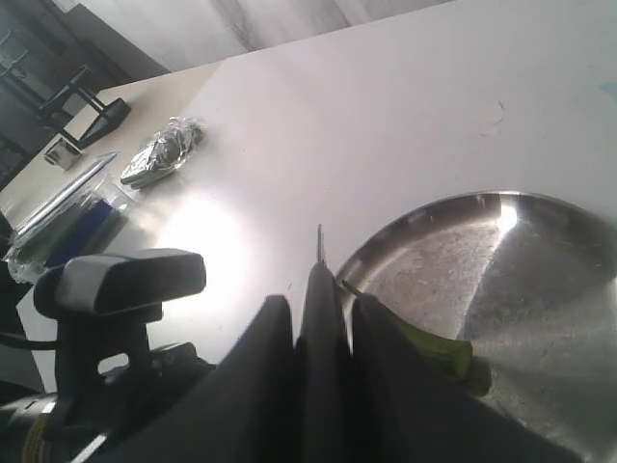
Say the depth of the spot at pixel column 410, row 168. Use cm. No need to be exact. 51 cm
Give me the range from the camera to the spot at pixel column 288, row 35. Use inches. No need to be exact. 61 in
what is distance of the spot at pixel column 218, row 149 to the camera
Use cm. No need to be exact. 89 cm
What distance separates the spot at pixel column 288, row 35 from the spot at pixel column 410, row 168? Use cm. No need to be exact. 119 cm
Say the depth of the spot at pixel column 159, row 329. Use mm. 622 mm
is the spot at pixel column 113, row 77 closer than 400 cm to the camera yes
